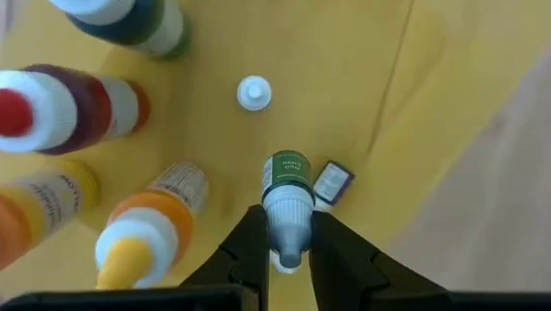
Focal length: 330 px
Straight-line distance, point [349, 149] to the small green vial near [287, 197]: 5 inches.
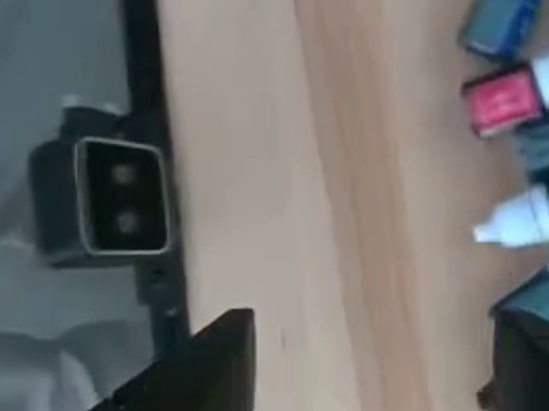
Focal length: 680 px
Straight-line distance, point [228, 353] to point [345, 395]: 6 inches.
